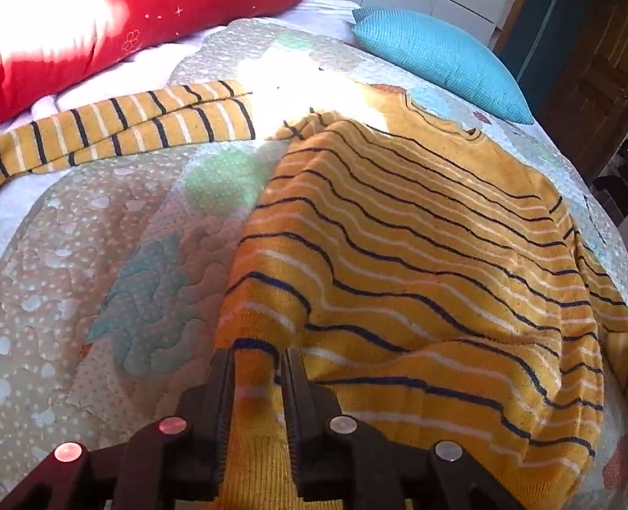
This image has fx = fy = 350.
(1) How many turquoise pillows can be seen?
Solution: One
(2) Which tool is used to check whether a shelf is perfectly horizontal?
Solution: A spirit level
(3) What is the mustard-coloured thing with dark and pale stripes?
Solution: It is a long-sleeved knitted sweater laid out on the bed.
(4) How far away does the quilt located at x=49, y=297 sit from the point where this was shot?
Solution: Estimated at 155 millimetres.
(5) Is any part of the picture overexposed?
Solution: Yes, bright sunlight washes out patches near the top of the picture.
